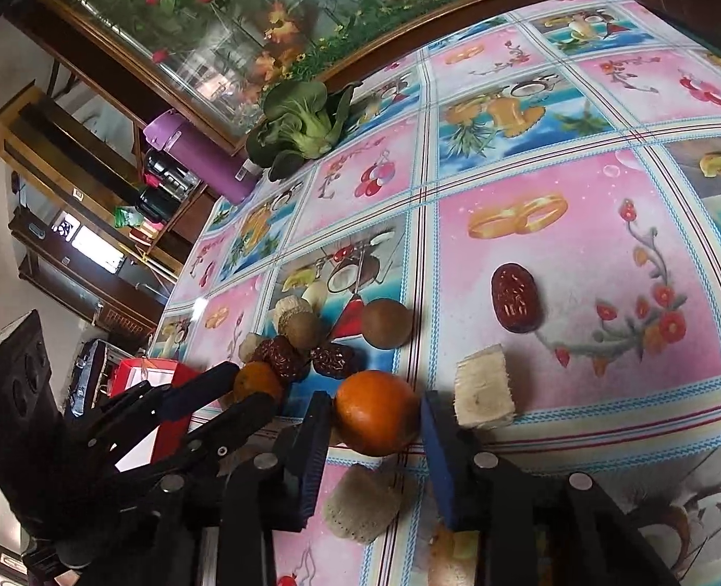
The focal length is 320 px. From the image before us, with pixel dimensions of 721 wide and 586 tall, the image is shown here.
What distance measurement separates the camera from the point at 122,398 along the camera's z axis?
0.523ft

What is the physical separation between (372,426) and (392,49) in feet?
3.848

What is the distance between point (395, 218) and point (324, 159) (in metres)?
0.198

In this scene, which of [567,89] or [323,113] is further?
[323,113]

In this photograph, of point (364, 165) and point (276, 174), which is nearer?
point (364, 165)

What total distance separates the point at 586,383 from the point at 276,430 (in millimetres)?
159

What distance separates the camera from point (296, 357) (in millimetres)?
176

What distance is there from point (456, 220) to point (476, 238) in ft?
0.065

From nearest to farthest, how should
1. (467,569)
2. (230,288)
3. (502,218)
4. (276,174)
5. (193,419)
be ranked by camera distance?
(467,569)
(502,218)
(193,419)
(230,288)
(276,174)

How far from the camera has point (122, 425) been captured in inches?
5.23

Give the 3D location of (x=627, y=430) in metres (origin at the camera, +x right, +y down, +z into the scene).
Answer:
(0.086, 0.043, 0.069)

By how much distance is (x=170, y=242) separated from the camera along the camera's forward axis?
1.892 meters

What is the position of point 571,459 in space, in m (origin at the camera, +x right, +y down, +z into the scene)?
(0.068, 0.053, 0.077)

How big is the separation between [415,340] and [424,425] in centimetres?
5.1

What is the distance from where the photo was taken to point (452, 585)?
73mm

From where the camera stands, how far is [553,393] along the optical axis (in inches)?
3.69

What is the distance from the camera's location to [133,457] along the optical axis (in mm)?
274

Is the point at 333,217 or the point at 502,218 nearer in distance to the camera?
the point at 502,218

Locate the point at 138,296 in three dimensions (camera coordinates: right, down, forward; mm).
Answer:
(-2580, -5, 3082)

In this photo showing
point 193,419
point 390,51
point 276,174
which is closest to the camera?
point 193,419

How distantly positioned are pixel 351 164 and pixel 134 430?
0.929ft

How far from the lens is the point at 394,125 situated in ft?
0.943

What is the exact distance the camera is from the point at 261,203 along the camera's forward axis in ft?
1.346
